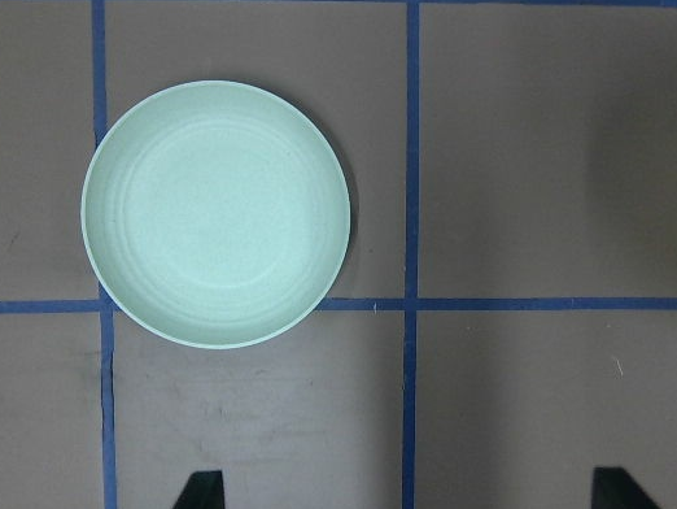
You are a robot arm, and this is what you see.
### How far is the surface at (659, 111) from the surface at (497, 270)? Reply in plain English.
They're about 18.1 centimeters apart.

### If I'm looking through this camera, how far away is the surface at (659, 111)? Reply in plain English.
I'd say 47.1 centimeters.

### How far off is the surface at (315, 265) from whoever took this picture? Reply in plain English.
47.1 centimeters from the camera.

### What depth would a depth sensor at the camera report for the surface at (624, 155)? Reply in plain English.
About 47.3 centimeters from the camera.

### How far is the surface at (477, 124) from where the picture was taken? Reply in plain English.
About 47.3 centimeters.

